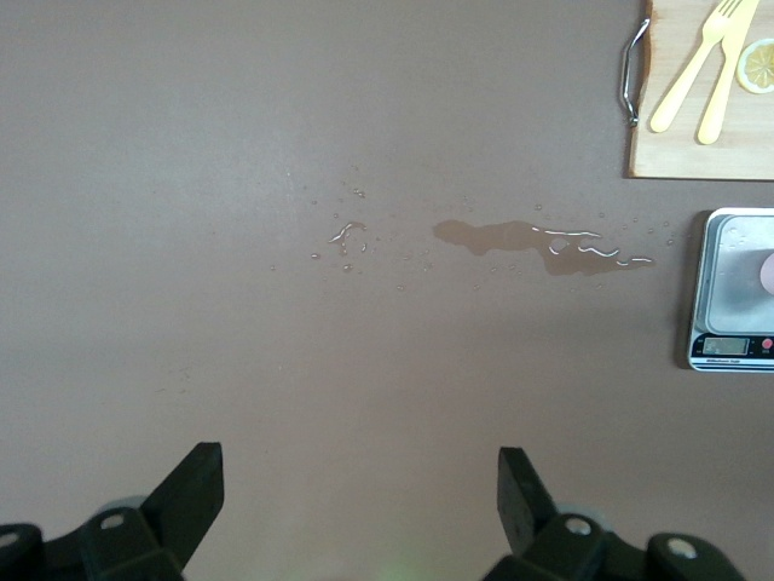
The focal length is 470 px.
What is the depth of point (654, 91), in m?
0.533
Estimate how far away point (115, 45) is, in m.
0.552
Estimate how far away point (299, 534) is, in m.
0.672
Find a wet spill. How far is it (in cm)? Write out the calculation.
Pixel: (544, 239)
Edge pixels: (432, 231), (650, 266)
Size in pixels = sqrt((650 - 432)^2 + (266 - 231)^2) = 221 px
Physical size: about 27.8 cm
Distance from the camera = focal length * physical size / size in pixels = 470 * 27.8 / 221 = 59.1 cm
